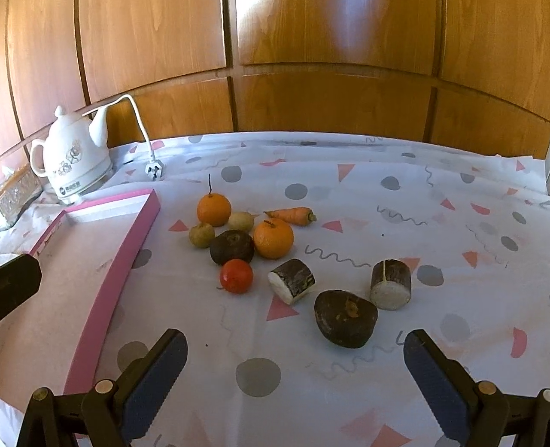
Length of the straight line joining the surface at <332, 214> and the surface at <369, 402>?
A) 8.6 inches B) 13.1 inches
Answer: A) 8.6 inches
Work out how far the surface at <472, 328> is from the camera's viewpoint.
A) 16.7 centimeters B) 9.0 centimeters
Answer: A) 16.7 centimeters
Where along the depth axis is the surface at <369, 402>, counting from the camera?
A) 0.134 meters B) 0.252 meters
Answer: A) 0.134 meters
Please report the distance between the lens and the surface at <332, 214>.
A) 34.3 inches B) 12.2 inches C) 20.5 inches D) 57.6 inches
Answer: B) 12.2 inches
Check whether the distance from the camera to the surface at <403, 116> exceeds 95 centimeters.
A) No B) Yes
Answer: A) No
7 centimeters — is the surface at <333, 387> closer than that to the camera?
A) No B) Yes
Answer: A) No
